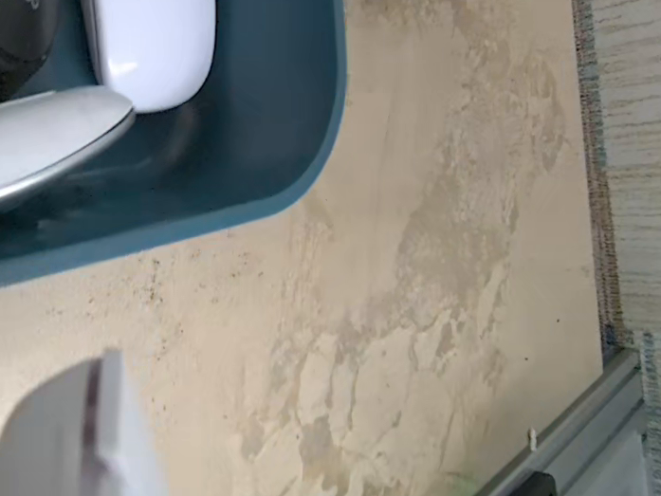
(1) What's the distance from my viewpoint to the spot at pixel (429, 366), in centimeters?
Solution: Approx. 40.4 cm
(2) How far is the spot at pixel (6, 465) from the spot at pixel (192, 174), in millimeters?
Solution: Approx. 167 mm
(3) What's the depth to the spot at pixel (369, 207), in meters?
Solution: Approx. 0.354 m
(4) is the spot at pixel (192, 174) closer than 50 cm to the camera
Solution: Yes
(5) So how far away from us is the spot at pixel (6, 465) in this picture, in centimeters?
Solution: Approx. 6.8 cm
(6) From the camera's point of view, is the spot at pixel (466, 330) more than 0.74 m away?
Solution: No
